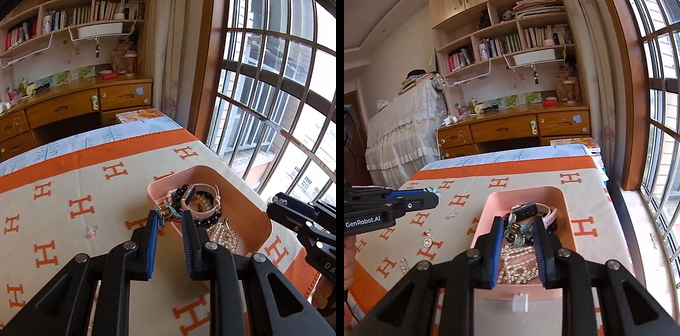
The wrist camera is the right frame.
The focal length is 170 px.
<question>I'd like the distance from the camera to the spot at pixel (556,207). Answer in a sentence.</question>
<answer>The depth is 27.4 centimetres.</answer>
<question>Checking: how far is the round pearl brooch at pixel (426,242) from my camera right now? Tell me briefly.</question>
<answer>Roughly 26.5 centimetres from the viewpoint.</answer>
<question>How far away from the viewer does the pink-strapped watch at pixel (530,211) sit? Tell me briefly.</question>
<answer>Approximately 26.0 centimetres.</answer>
<question>Given the spot at pixel (446,60) and the pin at pixel (403,264), return the one farther from the camera. Answer in a sentence.</question>
<answer>The spot at pixel (446,60), it's more distant.</answer>
<question>What is the distance between the pin at pixel (403,264) and the pink-strapped watch at pixel (530,211), measured point to point? Tell me briefly.</question>
<answer>Somewhere around 25.5 centimetres.</answer>
